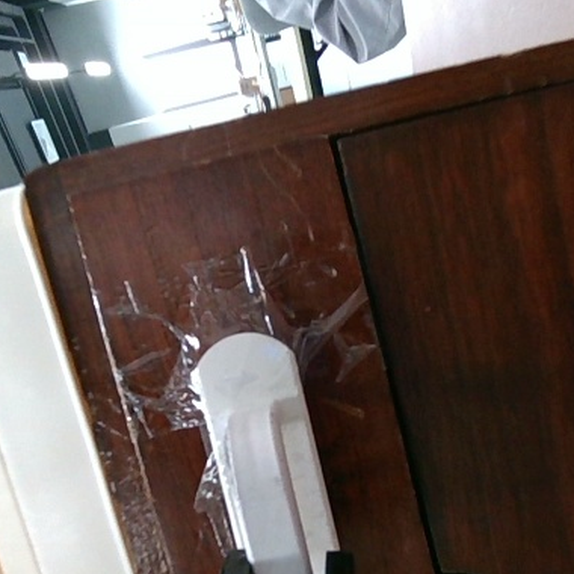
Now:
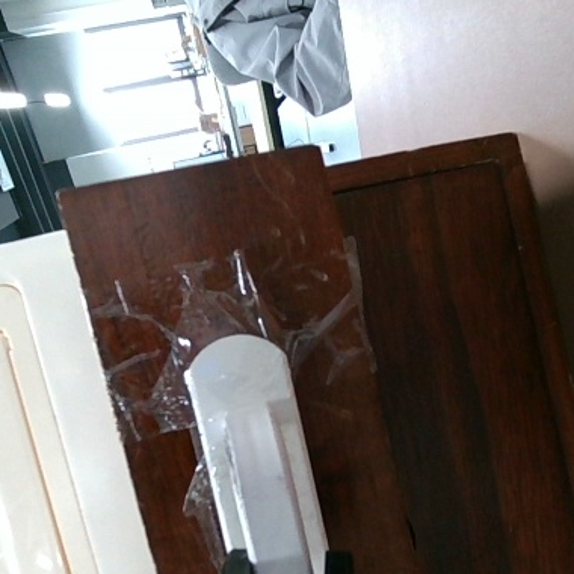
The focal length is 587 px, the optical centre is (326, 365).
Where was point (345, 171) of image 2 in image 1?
[411, 89]
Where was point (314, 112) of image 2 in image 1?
[358, 58]
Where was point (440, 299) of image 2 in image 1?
[552, 279]
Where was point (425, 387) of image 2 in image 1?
[527, 407]
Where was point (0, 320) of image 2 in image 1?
out of view
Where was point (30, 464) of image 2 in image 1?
out of view
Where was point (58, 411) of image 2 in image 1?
[6, 449]
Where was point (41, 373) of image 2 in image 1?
out of view
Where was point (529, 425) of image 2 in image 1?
out of view
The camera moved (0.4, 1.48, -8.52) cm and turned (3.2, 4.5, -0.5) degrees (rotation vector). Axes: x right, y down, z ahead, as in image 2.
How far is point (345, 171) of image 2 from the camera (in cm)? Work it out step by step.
Match in image 1: (411, 89)
Lens distortion: small
Without the rotation = (411, 89) rotated by (-3.2, -4.5, 0.5) degrees = (365, 131)
Disparity in y = 131 - 171 = -40 px
Pixels from centre = 131 - 365 = -234 px
Depth = (focal length * move down - pixels from centre * move ahead) / disparity = (587 * 1.48 - (-234) * (-8.52)) / (-40) = (868.76 - 1993.68) / (-40) = -1124.92 / (-40) = 28.1 cm
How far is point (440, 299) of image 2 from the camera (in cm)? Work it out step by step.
Match in image 1: (552, 279)
Lens distortion: small
Without the rotation = (552, 279) rotated by (-3.2, -4.5, 0.5) degrees = (500, 316)
Disparity in x = 500 - 440 = 60 px
Pixels from centre = 500 - 326 = 174 px
Depth = (focal length * move right - pixels from centre * move ahead) / disparity = (587 * 0.4 - 174 * (-8.52)) / 60 = (234.8 - (-1482.48)) / 60 = 1717.28 / 60 = 28.6 cm
